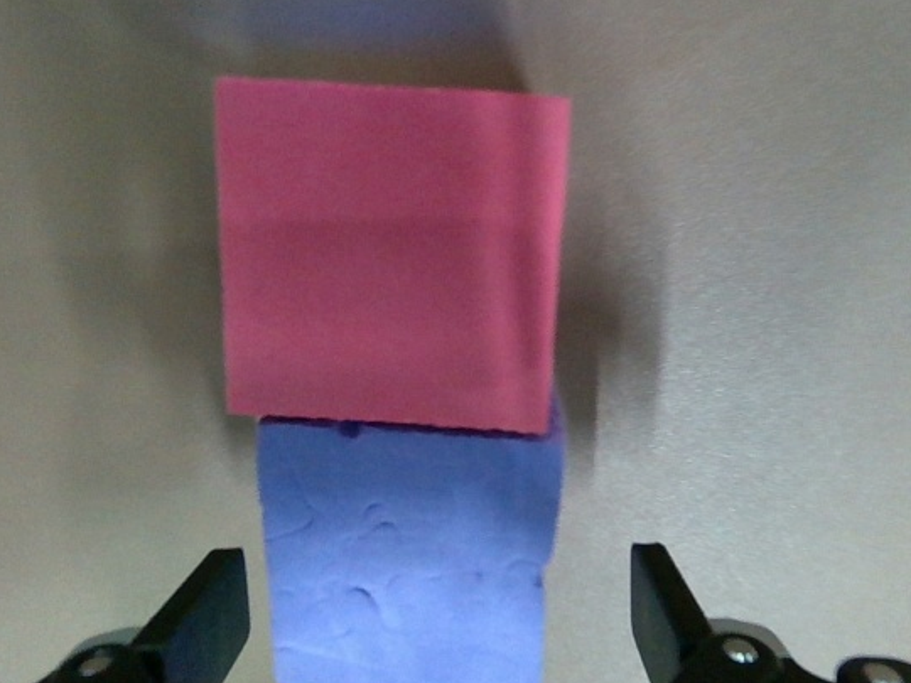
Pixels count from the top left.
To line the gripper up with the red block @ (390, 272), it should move 0.005 m left and 0.073 m up.
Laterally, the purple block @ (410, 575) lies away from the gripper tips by 0.004 m left.
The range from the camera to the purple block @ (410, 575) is 0.129 m.
